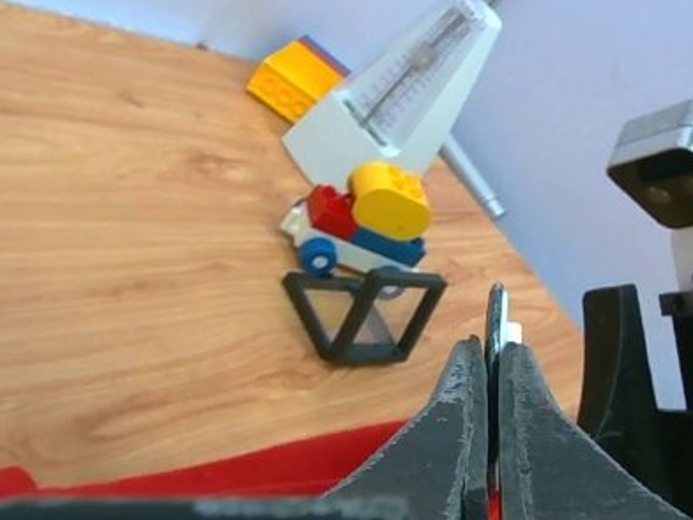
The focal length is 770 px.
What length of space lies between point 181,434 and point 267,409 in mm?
60

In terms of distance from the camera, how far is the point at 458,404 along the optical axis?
4.22 inches

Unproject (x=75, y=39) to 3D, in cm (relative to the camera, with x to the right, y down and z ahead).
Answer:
(-19.5, -16.3, 61.7)

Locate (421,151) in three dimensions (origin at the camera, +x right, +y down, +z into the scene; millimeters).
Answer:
(68, -95, 675)

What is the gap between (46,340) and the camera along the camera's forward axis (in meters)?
0.409

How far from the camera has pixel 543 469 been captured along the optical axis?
83 millimetres

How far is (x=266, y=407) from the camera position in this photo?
1.502ft

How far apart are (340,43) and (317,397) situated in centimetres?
49.7

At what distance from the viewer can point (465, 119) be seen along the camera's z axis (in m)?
0.946

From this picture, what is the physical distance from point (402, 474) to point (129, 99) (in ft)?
1.837

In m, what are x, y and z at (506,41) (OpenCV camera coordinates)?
(0.193, -0.263, 0.904)

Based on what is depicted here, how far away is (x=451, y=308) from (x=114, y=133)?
29.6 centimetres

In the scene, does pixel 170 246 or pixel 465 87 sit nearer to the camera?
pixel 170 246

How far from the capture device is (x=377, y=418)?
0.506m

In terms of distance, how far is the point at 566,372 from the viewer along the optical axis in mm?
706

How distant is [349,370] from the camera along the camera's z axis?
52.2 centimetres

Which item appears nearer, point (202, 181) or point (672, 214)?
point (672, 214)

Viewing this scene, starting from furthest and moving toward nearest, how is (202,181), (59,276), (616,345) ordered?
(202,181)
(59,276)
(616,345)

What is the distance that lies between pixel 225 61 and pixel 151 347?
0.373 meters

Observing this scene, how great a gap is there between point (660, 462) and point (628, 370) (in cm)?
3.5

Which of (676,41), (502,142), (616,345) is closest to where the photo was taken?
(616,345)

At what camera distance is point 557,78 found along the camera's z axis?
2.838 ft

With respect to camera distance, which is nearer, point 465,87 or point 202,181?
point 202,181
